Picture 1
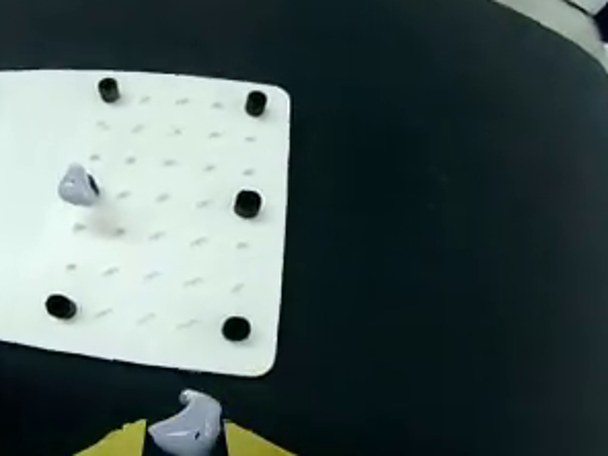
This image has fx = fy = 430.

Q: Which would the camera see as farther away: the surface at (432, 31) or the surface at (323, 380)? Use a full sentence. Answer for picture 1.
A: Ranking the surface at (432, 31) and the surface at (323, 380) by depth, the farther comes out as the surface at (432, 31).
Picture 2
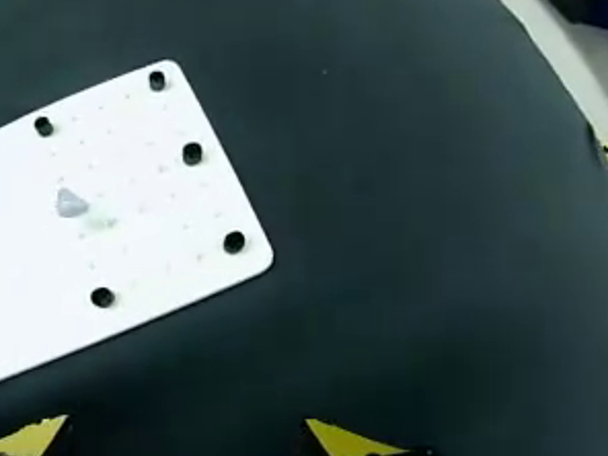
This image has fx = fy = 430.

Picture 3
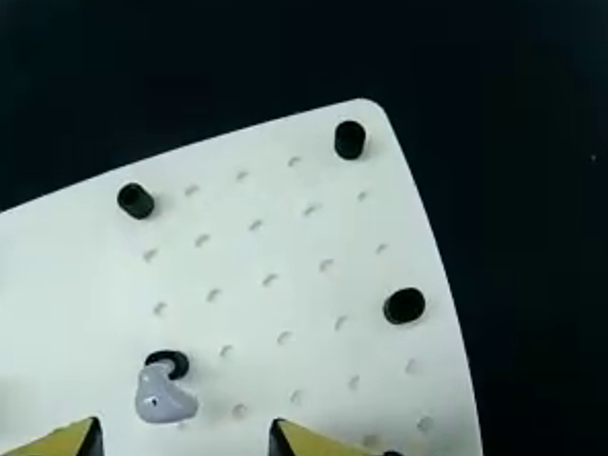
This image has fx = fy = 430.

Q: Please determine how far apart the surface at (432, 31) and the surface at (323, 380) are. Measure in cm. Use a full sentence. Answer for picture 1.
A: The segment joining the surface at (432, 31) and the surface at (323, 380) has a length of 27.0cm.
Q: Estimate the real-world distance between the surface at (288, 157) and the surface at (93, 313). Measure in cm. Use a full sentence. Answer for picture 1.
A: The actual distance between the surface at (288, 157) and the surface at (93, 313) is close to 12.7cm.
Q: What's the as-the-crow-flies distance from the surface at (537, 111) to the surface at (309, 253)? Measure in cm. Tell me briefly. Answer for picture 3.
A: Straight-line distance, the surface at (537, 111) to the surface at (309, 253): 12.7cm.
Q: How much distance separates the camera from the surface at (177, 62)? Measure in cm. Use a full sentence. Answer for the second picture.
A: The range from the camera to the surface at (177, 62) is 28.7cm.
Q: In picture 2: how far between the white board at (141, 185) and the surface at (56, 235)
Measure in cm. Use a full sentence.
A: Going straight from the white board at (141, 185) to the surface at (56, 235) covers 5.9cm.
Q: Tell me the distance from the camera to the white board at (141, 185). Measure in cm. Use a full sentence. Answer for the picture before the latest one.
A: In camera coordinates, the white board at (141, 185) has a depth of 24.6cm.
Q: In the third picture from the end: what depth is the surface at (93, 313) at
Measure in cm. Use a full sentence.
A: The depth of the surface at (93, 313) is 17.8cm.
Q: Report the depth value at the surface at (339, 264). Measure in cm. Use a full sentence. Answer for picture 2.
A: From the lens, the surface at (339, 264) is about 27.1cm away.
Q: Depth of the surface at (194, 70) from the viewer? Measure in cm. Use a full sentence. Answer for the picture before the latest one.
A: Looking through the camera, the surface at (194, 70) is about 28.7cm away.
